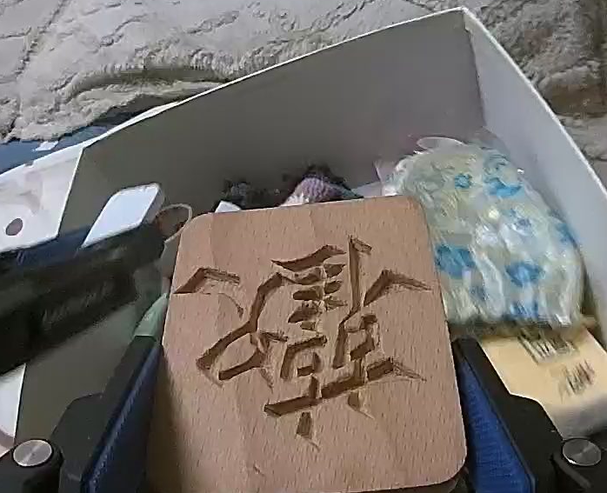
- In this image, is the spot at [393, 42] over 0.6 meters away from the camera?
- No
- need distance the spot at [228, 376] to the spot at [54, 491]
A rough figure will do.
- Roughly 0.05 meters.
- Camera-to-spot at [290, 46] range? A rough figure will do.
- It's roughly 0.40 meters from the lens.
